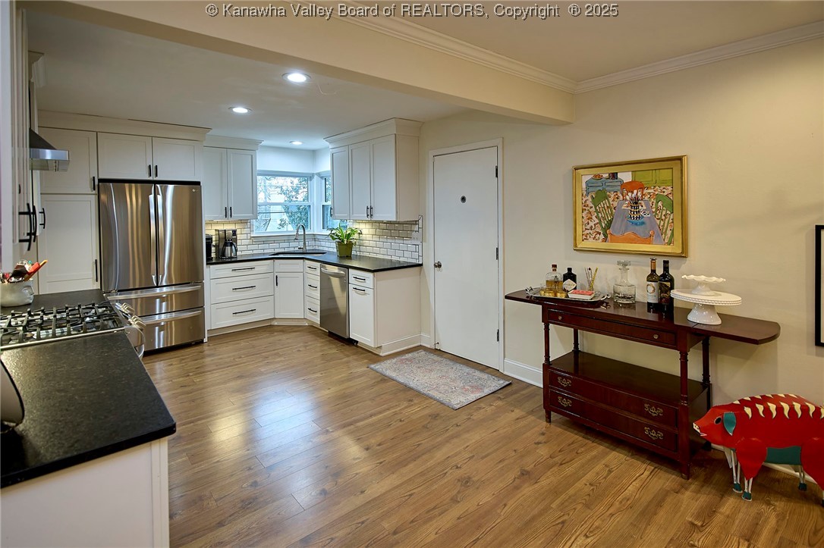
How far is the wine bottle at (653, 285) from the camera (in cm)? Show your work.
Endpoints: (652, 257), (652, 312)
True size ~ 33.7 cm
Size in pixels = 312 - 257 = 55 px
Focal length ~ 390 px
Distance = focal length * true size / size in pixels = 390 * 33.7 / 55 = 239.0 cm
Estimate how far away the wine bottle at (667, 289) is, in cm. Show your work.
Endpoints: (667, 259), (667, 318)
True size ~ 34.7 cm
Size in pixels = 318 - 259 = 59 px
Distance = focal length * true size / size in pixels = 390 * 34.7 / 59 = 229.4 cm
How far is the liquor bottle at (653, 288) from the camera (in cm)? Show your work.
Endpoints: (652, 257), (652, 312)
True size ~ 33.5 cm
Size in pixels = 312 - 257 = 55 px
Distance = focal length * true size / size in pixels = 390 * 33.5 / 55 = 237.5 cm
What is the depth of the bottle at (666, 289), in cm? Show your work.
Endpoints: (666, 259), (666, 317)
True size ~ 34.4 cm
Size in pixels = 317 - 259 = 58 px
Distance = focal length * true size / size in pixels = 390 * 34.4 / 58 = 231.3 cm
